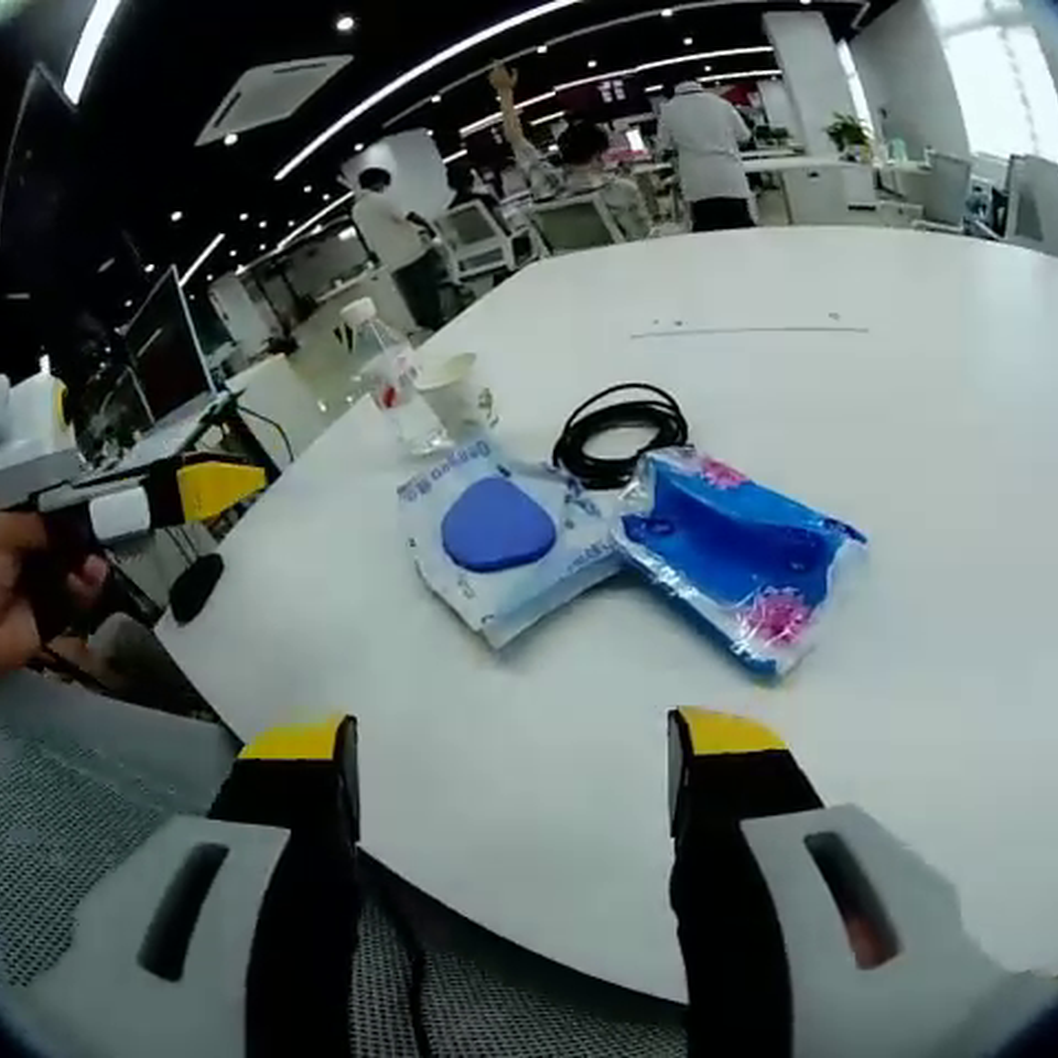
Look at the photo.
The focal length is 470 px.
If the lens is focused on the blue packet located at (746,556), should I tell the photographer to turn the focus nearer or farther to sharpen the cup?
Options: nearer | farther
farther
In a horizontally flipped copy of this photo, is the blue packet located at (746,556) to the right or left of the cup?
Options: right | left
left
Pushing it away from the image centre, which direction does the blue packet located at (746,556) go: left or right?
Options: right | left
right
